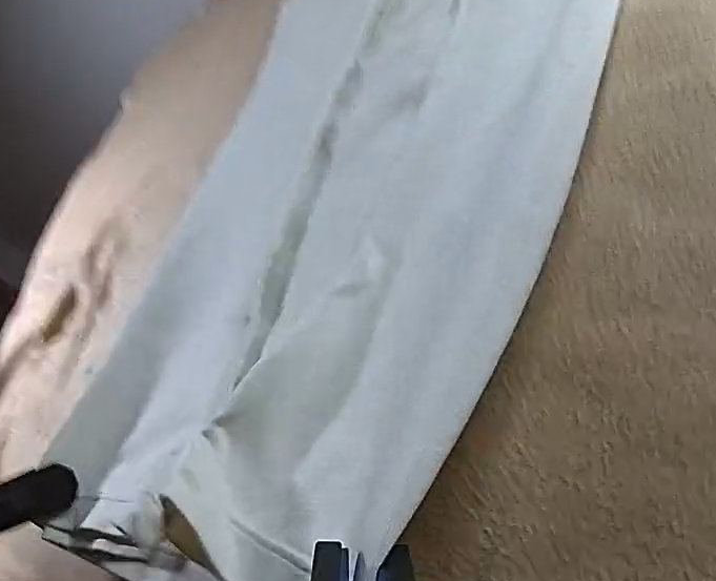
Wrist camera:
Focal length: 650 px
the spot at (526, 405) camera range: 0.151 m
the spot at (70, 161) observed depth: 1.123 m
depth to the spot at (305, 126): 0.296 m
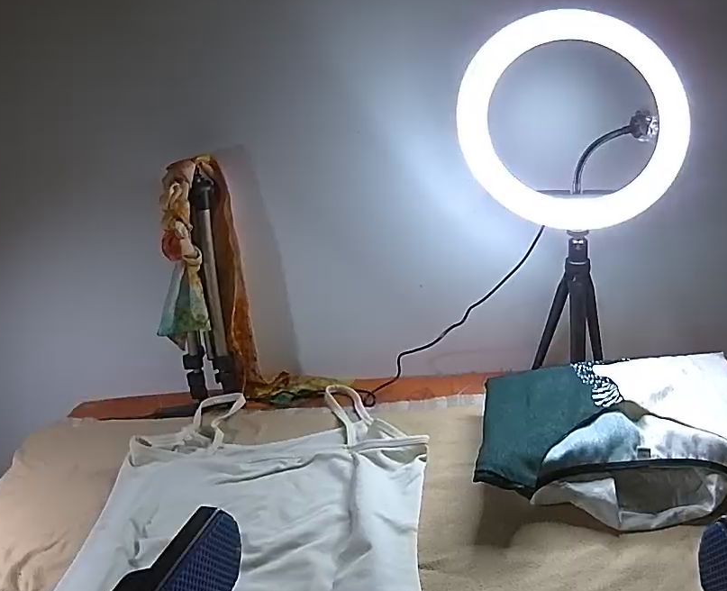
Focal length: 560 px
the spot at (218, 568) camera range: 0.097 m
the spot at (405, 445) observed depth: 0.604 m
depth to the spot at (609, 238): 0.648 m
